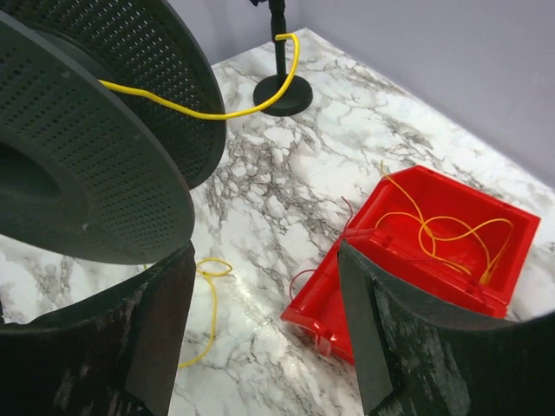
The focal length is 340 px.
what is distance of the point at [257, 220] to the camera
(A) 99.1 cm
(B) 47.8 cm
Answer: B
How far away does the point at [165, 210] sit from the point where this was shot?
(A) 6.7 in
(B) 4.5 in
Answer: A
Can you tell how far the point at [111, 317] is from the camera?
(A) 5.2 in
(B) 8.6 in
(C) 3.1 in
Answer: C
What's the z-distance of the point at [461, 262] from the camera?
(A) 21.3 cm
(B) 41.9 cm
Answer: B
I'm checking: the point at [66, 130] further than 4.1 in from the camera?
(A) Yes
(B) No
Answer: A
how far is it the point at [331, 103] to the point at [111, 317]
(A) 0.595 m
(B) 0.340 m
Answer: A
